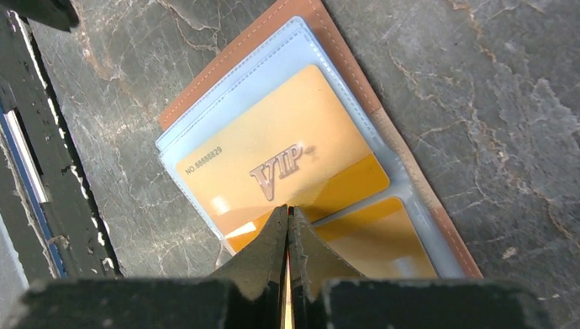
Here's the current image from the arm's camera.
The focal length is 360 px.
Checking: how far is the point at (235, 151) from my camera right now? No need to be exact. Write numbers in words.
sixteen centimetres
depth check: the point at (500, 160) vs the point at (101, 31), which is farther
the point at (101, 31)
From where this photo was taken, how far away is the point at (393, 146)? No need to be exact. Write numbers in words.
fourteen centimetres
How far does the point at (114, 42) lie from the point of view of this shot? No need to be exact. Write numbers in words.
twenty centimetres
